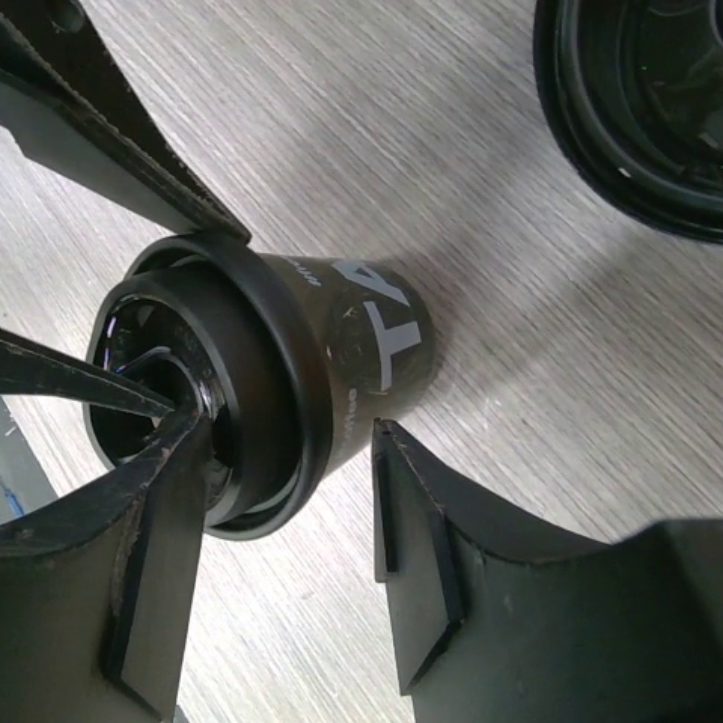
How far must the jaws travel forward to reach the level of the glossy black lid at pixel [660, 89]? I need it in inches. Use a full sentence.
The remaining forward travel before the fingers are even with the glossy black lid at pixel [660, 89] is 1.4 in.

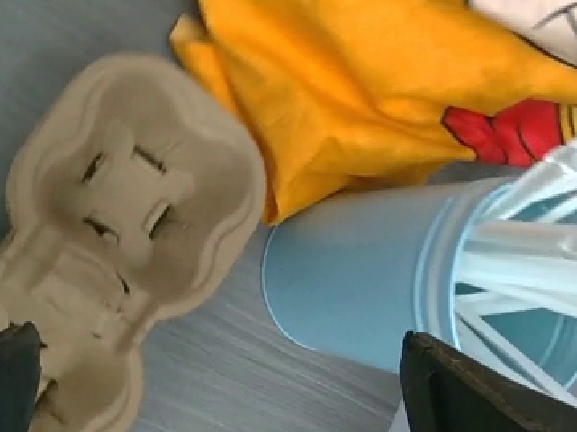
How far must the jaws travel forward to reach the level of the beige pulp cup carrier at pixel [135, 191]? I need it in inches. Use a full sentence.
The remaining forward travel before the fingers are even with the beige pulp cup carrier at pixel [135, 191] is 6.1 in.

